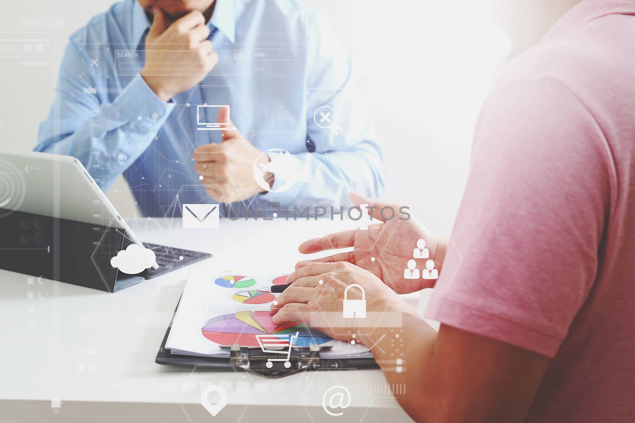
The black clipboard or the tablet keyboard, farther from camera?
Answer:
The tablet keyboard
